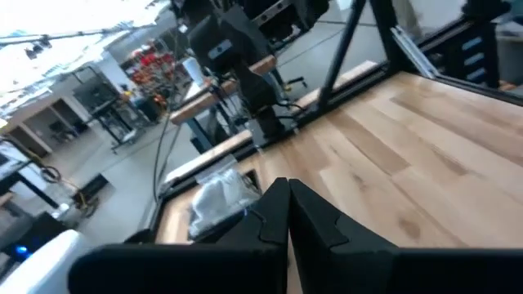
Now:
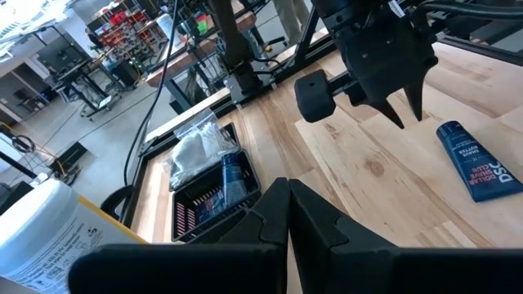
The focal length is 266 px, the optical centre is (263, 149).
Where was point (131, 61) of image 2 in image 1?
[156, 98]
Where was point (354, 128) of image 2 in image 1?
[384, 182]
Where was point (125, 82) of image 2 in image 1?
[149, 117]
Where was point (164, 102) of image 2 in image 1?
[185, 138]
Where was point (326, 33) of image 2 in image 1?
[349, 78]
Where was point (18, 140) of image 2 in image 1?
[47, 170]
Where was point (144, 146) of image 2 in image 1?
[163, 187]
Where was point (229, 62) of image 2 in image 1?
[251, 106]
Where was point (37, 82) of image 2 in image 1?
[71, 116]
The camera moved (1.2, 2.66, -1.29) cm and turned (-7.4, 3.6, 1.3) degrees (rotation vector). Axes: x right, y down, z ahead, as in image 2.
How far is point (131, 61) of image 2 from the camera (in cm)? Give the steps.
In image 1: (156, 98)
Lens distortion: small
Without the rotation = (156, 98) rotated by (7.4, -3.6, -1.3) degrees = (130, 62)
Shift in x = 130 - 131 = -1 px, too small to triangulate
Depth by eye ≈ 506.7 cm
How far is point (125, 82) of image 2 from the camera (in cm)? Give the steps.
In image 1: (149, 117)
Lens distortion: small
Without the rotation = (149, 117) rotated by (7.4, -3.6, -1.3) degrees = (124, 83)
Shift in x = 124 - 125 = -1 px, too small to triangulate
Depth by eye ≈ 512.6 cm
